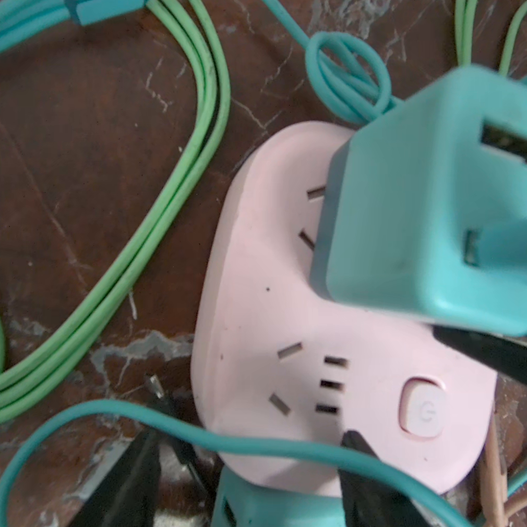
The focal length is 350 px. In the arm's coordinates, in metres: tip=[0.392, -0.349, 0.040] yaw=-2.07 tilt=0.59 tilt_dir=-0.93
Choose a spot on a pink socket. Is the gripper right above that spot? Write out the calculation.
Pink socket: at (271, 319)
Going straight down, the gripper lands at: (246, 455)
Gap right in the image ≈ 0.006 m
Gap up in the image ≈ 0.034 m
Image right, in the arm's axes = (cos(yaw), sin(yaw)) = (cos(-2.07), sin(-2.07)) = (-0.479, -0.878)
Image up, in the arm's axes = (-sin(yaw), cos(yaw)) = (0.878, -0.479)
Move = gap right · image right + gap up · image up = 0.006 · (-0.479, -0.878) + 0.034 · (0.878, -0.479) = (0.027, -0.022) m
Target = tip + move = (0.392, -0.349) + (0.027, -0.022) = (0.419, -0.371) m
Distance to move = √(0.027² + (-0.022)²) = 0.035 m
Lined up (within 0.02 m)? 0.035 ≥ 0.02, so no
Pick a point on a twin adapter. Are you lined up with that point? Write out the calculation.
Twin adapter: at (429, 201)
Going straight down, the gripper lands at: (246, 455)
Gap right in the image ≈ 0.017 m
Gap up in the image ≈ 0.056 m
Image right, in the arm's axes = (cos(yaw), sin(yaw)) = (cos(-2.07), sin(-2.07)) = (-0.479, -0.878)
Image up, in the arm's axes = (-sin(yaw), cos(yaw)) = (0.878, -0.479)
Move = gap right · image right + gap up · image up = 0.017 · (-0.479, -0.878) + 0.056 · (0.878, -0.479) = (0.041, -0.042) m
Target = tip + move = (0.392, -0.349) + (0.041, -0.042) = (0.433, -0.391) m
Distance to move = √(0.041² + (-0.042)²) = 0.059 m
Lined up (within 0.02 m)? 0.059 ≥ 0.02, so no
